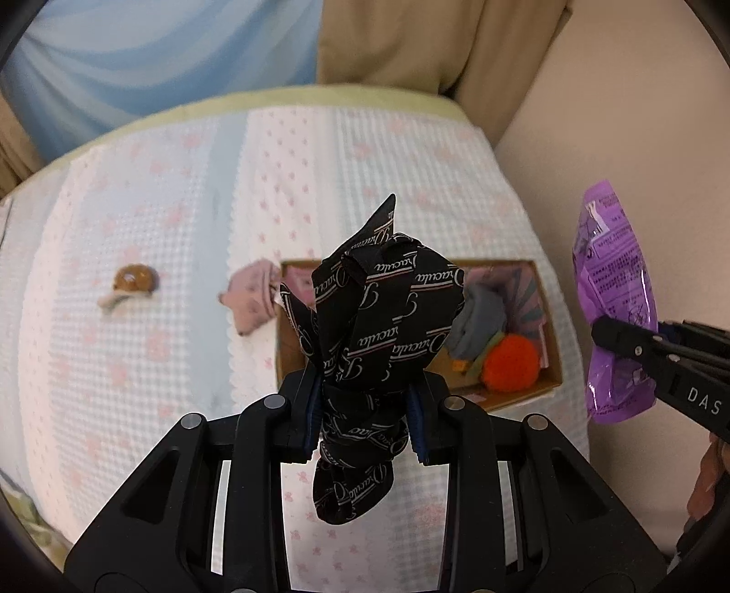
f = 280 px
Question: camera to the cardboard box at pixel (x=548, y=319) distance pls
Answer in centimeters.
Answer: 29.2 cm.

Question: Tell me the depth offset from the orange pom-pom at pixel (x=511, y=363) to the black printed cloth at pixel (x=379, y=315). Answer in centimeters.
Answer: -19.3 cm.

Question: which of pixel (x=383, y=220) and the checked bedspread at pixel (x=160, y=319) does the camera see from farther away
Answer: The checked bedspread at pixel (x=160, y=319).

